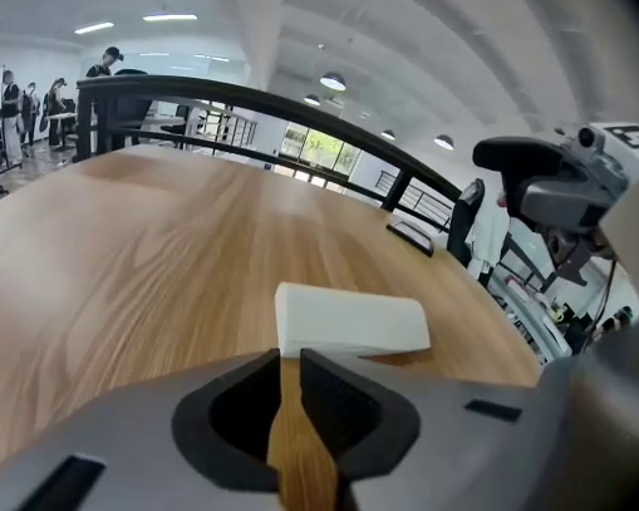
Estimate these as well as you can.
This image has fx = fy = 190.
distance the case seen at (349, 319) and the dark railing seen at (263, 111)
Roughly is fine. Roughly 78cm in a straight line.
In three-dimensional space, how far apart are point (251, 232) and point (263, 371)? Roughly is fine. I get 20cm.
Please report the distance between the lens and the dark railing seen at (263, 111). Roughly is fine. It's about 59cm away.
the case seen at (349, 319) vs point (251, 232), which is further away It's point (251, 232).
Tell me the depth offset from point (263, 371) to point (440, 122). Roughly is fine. It's 457cm deeper.
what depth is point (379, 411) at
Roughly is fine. Roughly 5cm.
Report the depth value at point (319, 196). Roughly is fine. Point (319, 196) sits about 56cm away.
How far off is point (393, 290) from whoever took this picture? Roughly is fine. Close to 28cm.
